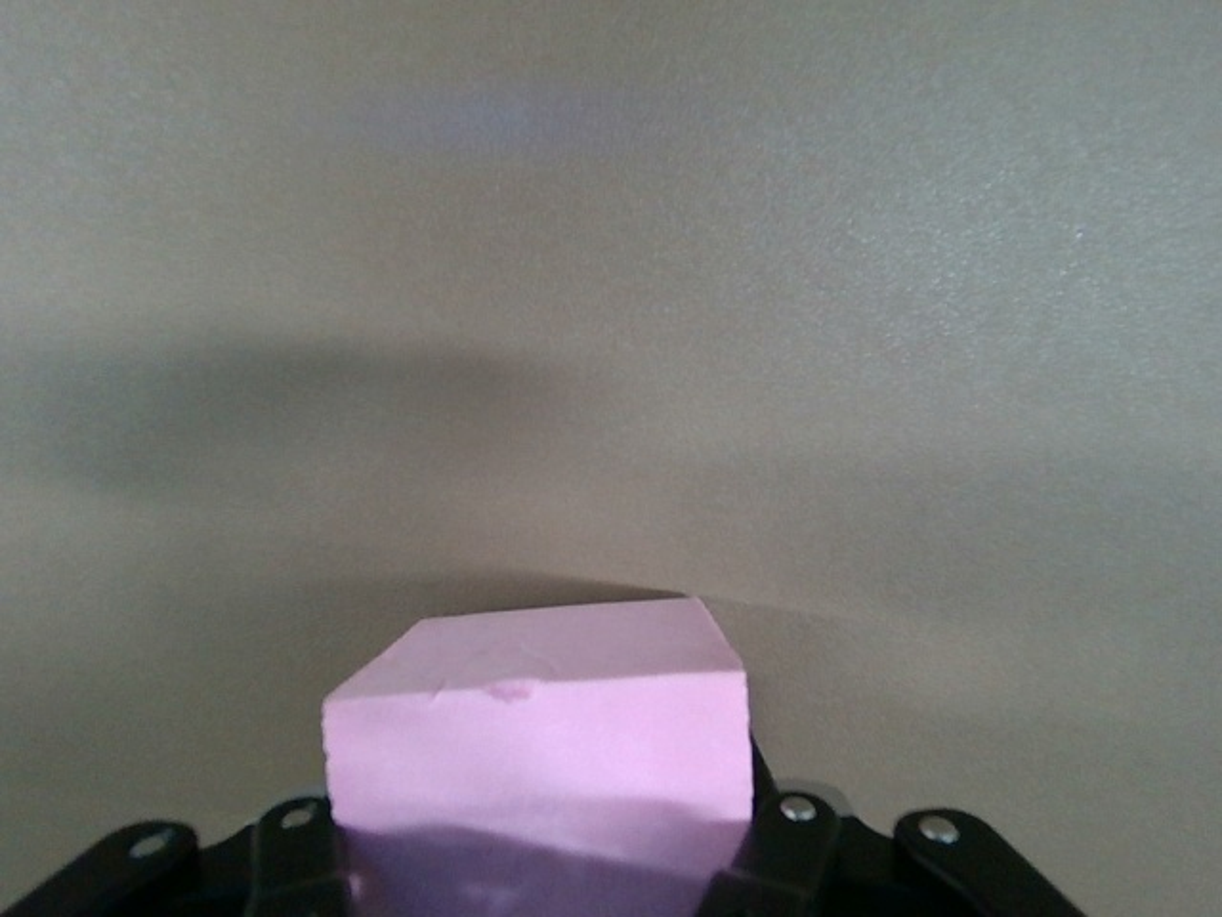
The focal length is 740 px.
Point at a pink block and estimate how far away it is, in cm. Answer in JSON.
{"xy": [541, 763], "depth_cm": 10.6}
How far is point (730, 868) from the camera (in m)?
0.09
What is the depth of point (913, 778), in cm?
17.2
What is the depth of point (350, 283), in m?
0.16
